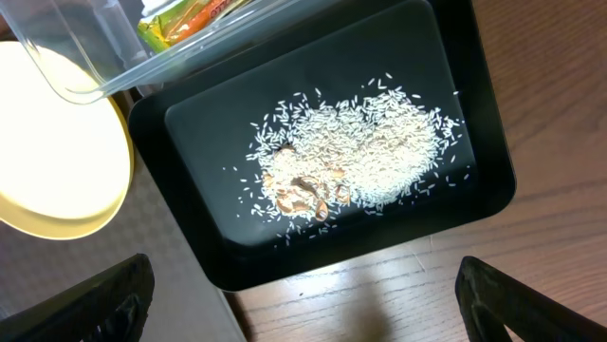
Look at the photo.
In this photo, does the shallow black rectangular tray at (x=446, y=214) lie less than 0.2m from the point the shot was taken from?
no

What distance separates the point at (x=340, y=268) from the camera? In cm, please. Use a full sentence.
The point at (x=340, y=268) sits 31.1cm from the camera.

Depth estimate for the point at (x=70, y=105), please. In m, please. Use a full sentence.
From the viewpoint of this photo, the point at (x=70, y=105) is 0.287m away.

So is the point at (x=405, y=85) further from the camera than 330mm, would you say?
no

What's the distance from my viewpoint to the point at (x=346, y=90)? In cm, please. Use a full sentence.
The z-distance from the camera to the point at (x=346, y=90) is 25.9cm.

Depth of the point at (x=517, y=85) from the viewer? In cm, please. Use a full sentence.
From where the picture was taken, the point at (x=517, y=85) is about 24.8cm away.

